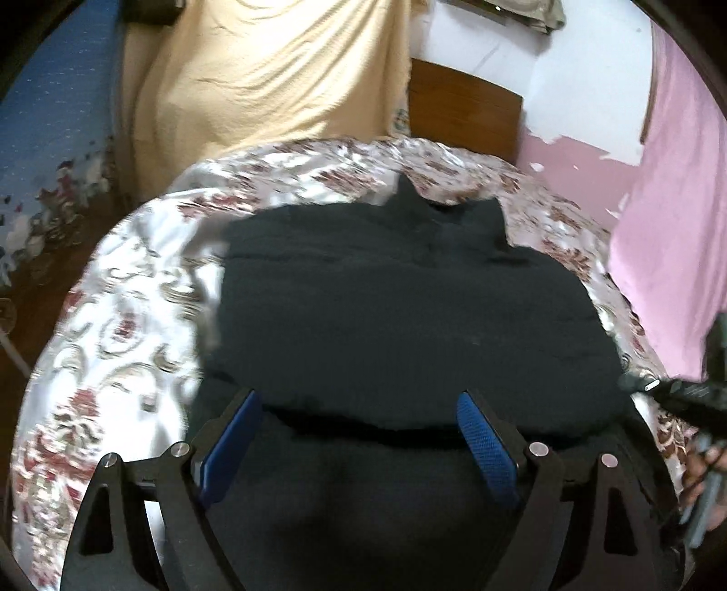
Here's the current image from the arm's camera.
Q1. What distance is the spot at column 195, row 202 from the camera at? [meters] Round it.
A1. approx. 0.35 m

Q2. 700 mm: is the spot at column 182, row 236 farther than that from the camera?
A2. no

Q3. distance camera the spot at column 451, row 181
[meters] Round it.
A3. approx. 0.82 m

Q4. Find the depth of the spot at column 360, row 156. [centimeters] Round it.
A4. approx. 83 cm

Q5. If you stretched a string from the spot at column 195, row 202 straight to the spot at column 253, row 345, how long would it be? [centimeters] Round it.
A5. approx. 30 cm

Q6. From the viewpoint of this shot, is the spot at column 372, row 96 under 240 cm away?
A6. yes

